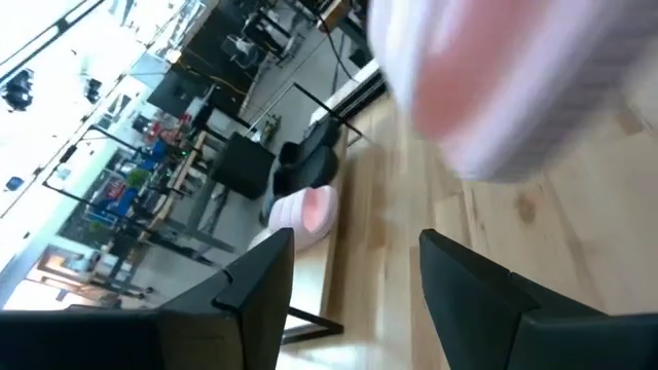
Question: lateral delta fingertips to the pink slide @ x=304, y=211
Use cm. A rough figure will do.
Answer: left by 5

Question: What's the forward offset of the pink slide @ x=304, y=211 from the fingertips along the tool axis in cm? A rough figure will do.
Answer: 40

